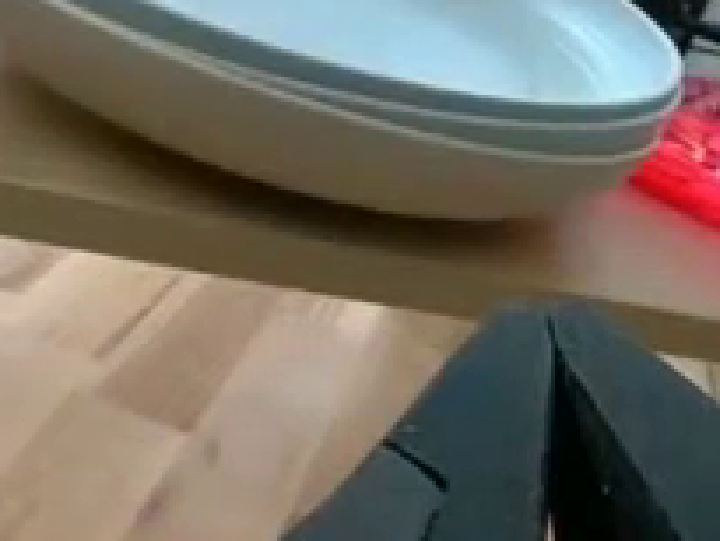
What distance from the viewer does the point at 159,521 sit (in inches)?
15.15

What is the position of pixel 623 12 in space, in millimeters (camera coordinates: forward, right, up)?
(331, 79, 77)

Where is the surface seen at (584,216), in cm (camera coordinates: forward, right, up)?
(32.0, 6.4, 1.6)

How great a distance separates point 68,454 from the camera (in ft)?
1.311

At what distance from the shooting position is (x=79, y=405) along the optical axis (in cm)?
42.4

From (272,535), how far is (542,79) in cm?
18.0

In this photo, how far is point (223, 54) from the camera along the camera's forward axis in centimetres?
21.8

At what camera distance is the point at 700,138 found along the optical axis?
42.6 cm

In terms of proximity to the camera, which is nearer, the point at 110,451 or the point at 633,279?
the point at 633,279

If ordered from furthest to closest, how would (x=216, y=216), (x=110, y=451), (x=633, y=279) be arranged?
(x=110, y=451) > (x=633, y=279) > (x=216, y=216)

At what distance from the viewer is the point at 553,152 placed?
0.244 meters

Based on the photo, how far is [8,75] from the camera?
0.905ft

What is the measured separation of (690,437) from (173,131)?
172 millimetres

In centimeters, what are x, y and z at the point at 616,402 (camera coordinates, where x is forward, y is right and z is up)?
(8.1, 1.8, -0.9)

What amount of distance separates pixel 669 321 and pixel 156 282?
29.7cm

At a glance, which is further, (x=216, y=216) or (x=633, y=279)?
(x=633, y=279)

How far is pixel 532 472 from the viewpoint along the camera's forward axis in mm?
71

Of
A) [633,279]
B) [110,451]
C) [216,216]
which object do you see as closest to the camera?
[216,216]

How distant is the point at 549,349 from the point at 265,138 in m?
0.143

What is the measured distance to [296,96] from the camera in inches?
8.63

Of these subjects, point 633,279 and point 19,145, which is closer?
point 19,145

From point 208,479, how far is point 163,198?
0.627ft
